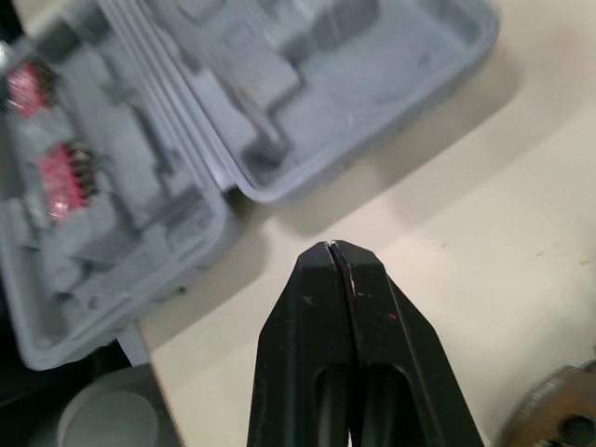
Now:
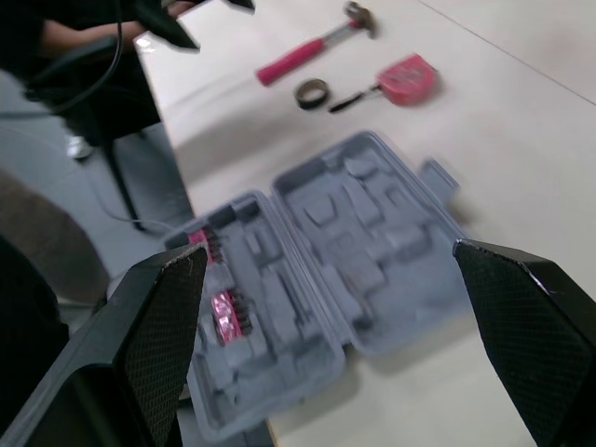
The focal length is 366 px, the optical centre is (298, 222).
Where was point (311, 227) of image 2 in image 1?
[186, 27]
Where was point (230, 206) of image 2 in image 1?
[61, 18]
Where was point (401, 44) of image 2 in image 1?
out of view
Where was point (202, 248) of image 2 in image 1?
on the gripper
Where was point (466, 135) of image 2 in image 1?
out of view
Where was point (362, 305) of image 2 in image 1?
[260, 127]
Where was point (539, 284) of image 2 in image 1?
on the gripper
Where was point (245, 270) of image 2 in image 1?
[93, 113]
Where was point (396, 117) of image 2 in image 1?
out of view
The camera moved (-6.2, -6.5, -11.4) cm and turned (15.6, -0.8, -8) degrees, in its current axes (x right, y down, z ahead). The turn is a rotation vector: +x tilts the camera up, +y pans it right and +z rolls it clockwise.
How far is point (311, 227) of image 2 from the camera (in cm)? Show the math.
Same point in image 1: (186, 27)
Lens distortion: small
Corrected for the turn = (186, 27) rotated by (-15.6, 0.8, 8) degrees = (221, 130)
Disparity in y = 130 - 227 = -97 px
Pixels from centre = 130 - 222 = -92 px
Depth = (focal length * move down - pixels from centre * move ahead) / disparity = (366 * (-6.5) - (-92) * (-11.4)) / (-97) = (-2379 - 1048.8) / (-97) = -3427.8 / (-97) = 35.3 cm
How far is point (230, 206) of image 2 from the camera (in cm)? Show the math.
Same point in image 1: (61, 18)
Lens distortion: small
Corrected for the turn = (61, 18) rotated by (-15.6, 0.8, 8) degrees = (114, 109)
Disparity in x = 114 - 230 = -116 px
Pixels from centre = 114 - 298 = -184 px
Depth = (focal length * move right - pixels from centre * move ahead) / disparity = (366 * (-6.2) - (-184) * (-11.4)) / (-116) = (-2269.2 - 2097.6) / (-116) = -4366.8 / (-116) = 37.6 cm
